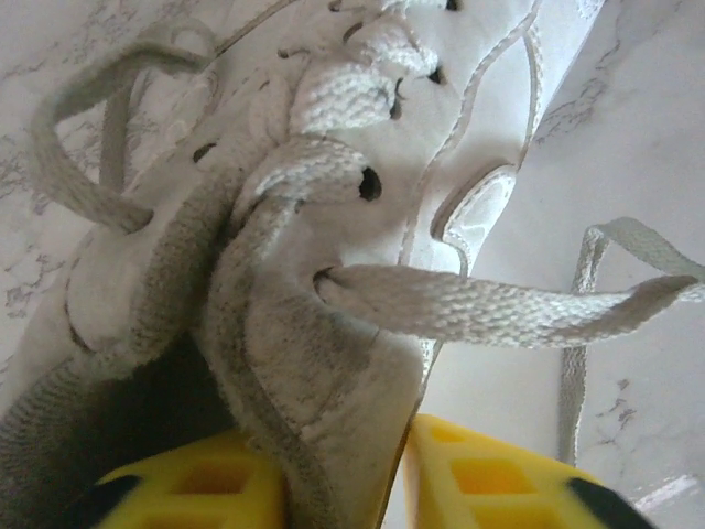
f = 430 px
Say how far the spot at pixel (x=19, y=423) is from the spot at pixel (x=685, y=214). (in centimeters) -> 17.8
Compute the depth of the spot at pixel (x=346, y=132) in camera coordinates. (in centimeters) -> 6.3
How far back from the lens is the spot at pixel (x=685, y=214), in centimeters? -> 13.8
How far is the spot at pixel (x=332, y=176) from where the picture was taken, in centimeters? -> 6.2
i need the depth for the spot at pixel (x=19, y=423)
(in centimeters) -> 6.1
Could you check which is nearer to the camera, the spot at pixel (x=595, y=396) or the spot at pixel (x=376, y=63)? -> spot at pixel (x=376, y=63)
